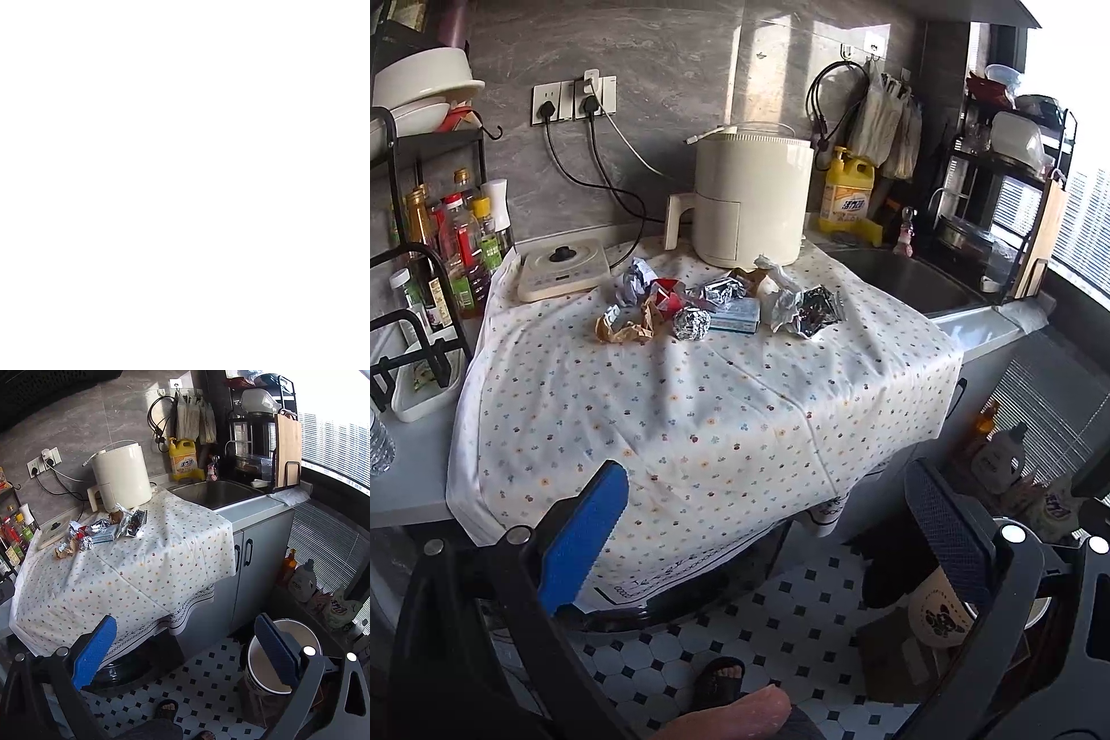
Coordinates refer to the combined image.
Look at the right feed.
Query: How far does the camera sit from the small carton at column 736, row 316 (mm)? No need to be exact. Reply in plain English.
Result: 474 mm from the camera.
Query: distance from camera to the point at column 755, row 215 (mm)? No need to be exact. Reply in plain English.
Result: 571 mm or so.
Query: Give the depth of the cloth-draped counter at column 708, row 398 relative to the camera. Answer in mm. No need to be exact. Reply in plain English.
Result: 381 mm, roughly.
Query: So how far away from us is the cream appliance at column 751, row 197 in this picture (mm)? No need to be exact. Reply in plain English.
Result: Somewhere near 548 mm.
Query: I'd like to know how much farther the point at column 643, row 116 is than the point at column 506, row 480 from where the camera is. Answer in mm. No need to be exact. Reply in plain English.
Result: It's 308 mm deeper.
